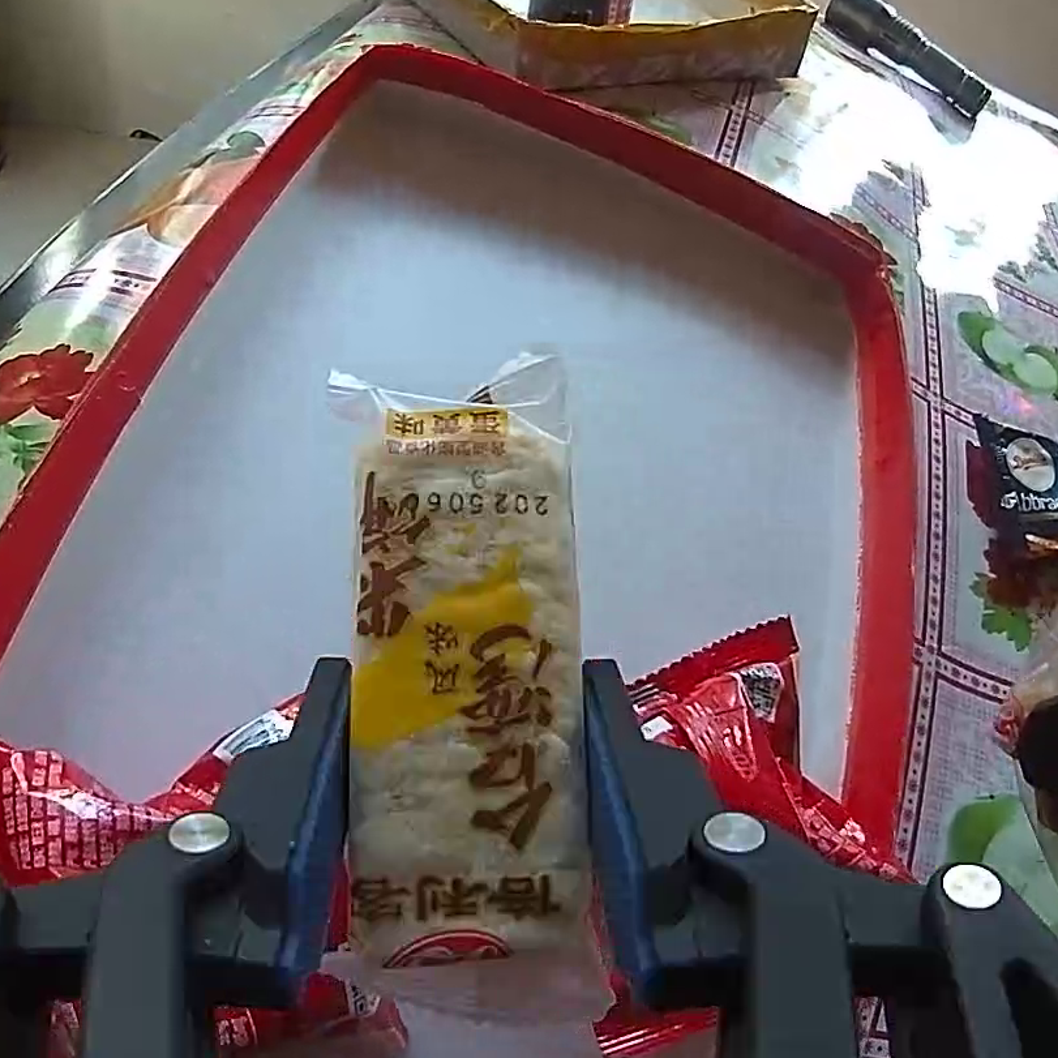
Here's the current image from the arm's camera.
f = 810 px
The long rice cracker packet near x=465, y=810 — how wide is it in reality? 31 mm, roughly.
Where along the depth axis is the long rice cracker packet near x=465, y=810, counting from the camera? Depth: 97 mm.
